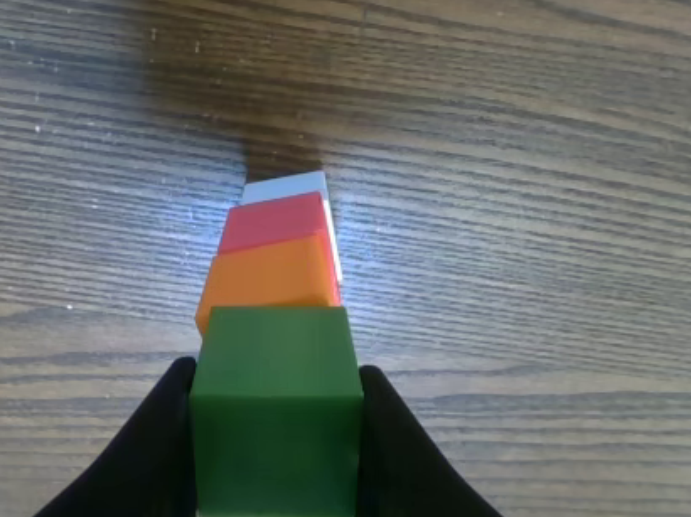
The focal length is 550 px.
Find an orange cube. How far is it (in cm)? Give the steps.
Pixel: (278, 275)
Edge pixels: (202, 296), (329, 269)
Span in the image = √((329 − 202)² + (296 − 269)²) = 130 px
Real span ≈ 2.7 cm
Depth = focal length × real span ÷ span in the image = 550 × 2.7 ÷ 130 = 11.4 cm
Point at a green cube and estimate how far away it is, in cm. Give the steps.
Pixel: (278, 388)
Edge pixels: (191, 414), (359, 414)
Span in the image = 359 − 191 = 168 px
Real span ≈ 2.5 cm
Depth = focal length × real span ÷ span in the image = 550 × 2.5 ÷ 168 = 8.2 cm
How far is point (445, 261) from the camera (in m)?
0.18
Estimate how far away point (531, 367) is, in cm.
20.1
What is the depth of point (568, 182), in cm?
17.3
